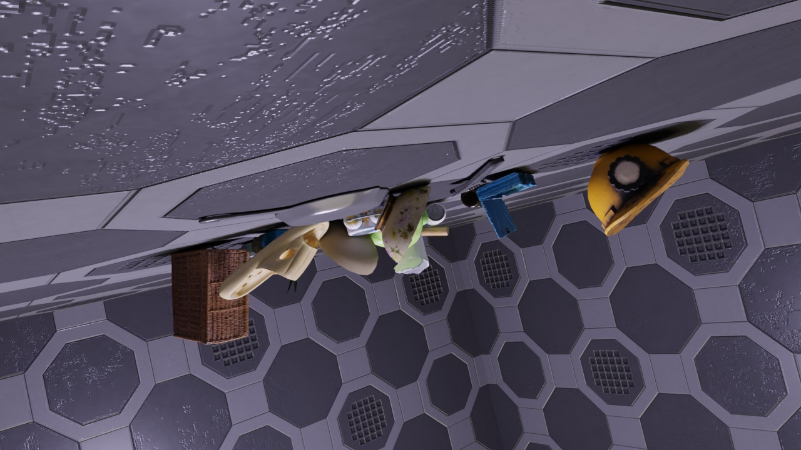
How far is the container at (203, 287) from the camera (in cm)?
118.5
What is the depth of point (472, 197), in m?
1.28
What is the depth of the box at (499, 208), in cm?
119.7
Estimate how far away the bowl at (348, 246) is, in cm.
121.5
